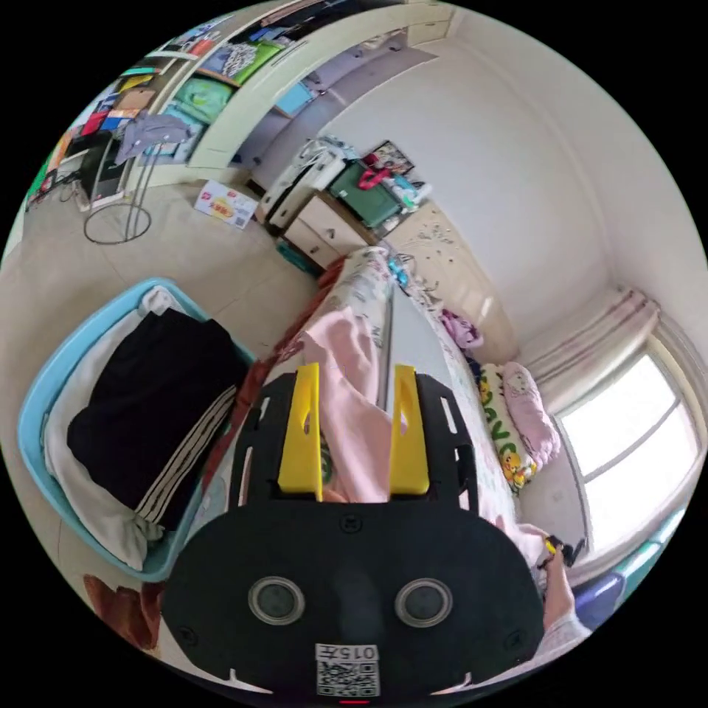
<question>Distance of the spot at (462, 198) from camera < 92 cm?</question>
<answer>no</answer>
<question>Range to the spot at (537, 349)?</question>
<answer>208 cm</answer>
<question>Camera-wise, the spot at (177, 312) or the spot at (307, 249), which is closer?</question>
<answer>the spot at (177, 312)</answer>
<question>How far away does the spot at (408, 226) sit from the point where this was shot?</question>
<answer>171 cm</answer>
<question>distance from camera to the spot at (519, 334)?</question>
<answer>229 cm</answer>
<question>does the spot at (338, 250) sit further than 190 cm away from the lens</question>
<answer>no</answer>
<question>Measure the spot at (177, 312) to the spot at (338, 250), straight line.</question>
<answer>127 cm</answer>
